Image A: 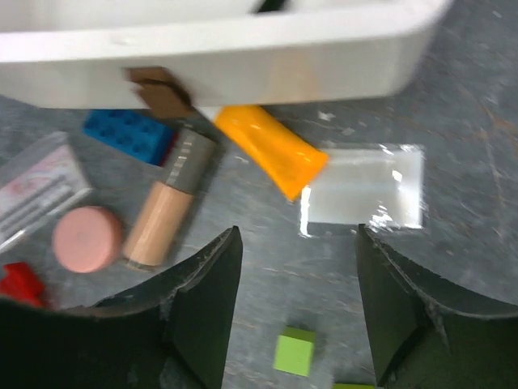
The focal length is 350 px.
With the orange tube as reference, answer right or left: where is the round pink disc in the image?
Left.
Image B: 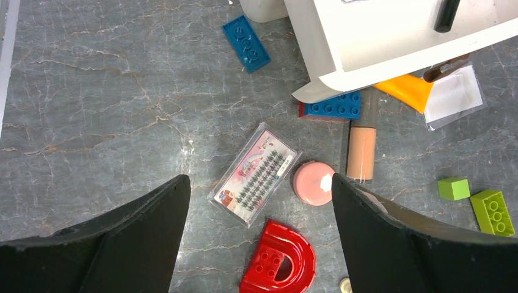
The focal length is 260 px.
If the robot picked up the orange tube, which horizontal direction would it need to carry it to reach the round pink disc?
Left.
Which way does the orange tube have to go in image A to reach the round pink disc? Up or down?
Down.
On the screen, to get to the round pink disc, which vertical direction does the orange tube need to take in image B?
Down.
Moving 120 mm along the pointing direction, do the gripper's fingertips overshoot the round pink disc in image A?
Yes.
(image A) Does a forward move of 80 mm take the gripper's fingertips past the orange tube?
No.
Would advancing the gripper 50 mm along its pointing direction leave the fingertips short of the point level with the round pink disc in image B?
Yes.
